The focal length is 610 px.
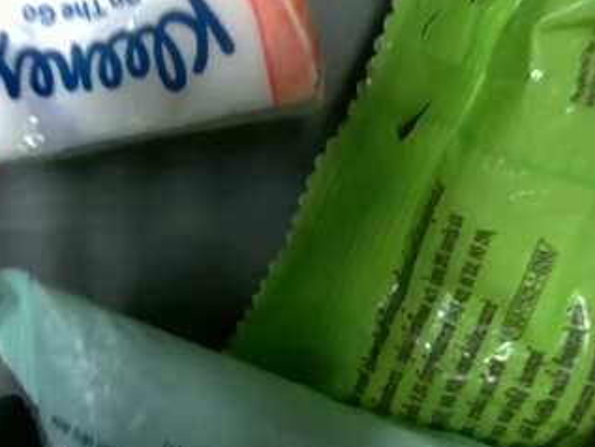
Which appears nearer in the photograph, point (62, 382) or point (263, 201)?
point (62, 382)

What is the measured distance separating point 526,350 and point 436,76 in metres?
0.044

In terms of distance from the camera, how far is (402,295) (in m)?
0.092

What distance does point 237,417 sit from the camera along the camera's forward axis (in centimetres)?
8.1

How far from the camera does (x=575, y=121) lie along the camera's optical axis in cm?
8.6

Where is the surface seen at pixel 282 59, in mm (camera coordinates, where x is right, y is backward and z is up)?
(-2, -71, 19)

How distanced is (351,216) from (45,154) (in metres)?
0.044

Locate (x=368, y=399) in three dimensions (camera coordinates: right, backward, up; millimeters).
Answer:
(11, -93, -27)

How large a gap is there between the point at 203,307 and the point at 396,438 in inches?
1.67

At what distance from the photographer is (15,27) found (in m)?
0.068

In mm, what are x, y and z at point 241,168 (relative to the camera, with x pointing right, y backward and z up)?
(-9, -103, 9)

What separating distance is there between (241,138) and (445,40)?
0.118 ft

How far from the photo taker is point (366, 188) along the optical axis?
0.310 ft

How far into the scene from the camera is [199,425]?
0.081 meters

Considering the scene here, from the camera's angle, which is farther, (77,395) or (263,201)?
(263,201)

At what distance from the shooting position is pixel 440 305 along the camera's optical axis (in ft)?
0.300

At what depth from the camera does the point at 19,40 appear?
68 millimetres

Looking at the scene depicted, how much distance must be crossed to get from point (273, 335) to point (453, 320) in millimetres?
29

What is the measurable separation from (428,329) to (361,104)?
3.7 cm

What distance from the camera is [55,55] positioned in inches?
2.71
